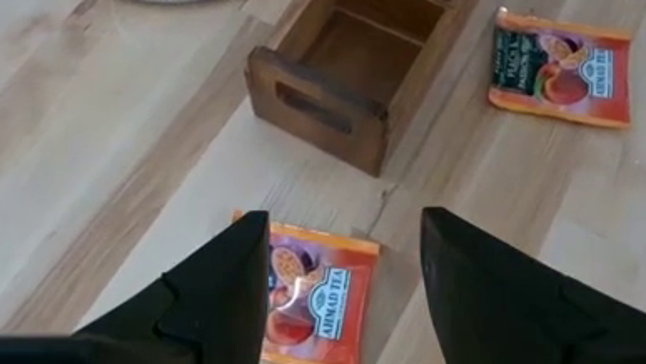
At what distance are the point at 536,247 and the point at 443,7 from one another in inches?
5.02

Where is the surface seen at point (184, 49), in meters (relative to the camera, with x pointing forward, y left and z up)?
(0.315, 0.083, 0.079)

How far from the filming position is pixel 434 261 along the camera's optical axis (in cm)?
9.7

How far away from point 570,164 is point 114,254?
240 millimetres

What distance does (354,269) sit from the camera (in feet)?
0.871

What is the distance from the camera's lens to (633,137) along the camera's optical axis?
0.294 meters

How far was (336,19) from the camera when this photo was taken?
0.309 m

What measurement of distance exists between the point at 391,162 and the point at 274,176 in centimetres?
6.2

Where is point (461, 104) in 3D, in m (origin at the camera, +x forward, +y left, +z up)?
(0.301, -0.076, 0.043)

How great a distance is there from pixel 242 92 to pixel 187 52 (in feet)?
0.145

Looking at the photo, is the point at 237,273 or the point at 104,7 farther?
the point at 104,7

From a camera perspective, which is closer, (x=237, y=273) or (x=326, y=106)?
(x=237, y=273)

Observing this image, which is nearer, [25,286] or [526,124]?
[25,286]

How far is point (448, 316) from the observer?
0.305 ft

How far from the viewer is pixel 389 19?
295 millimetres

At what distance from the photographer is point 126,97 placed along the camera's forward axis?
11.98 inches

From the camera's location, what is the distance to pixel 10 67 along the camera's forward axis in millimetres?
312

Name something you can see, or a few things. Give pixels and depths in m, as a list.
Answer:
- red-orange sachet (316, 309): 0.258 m
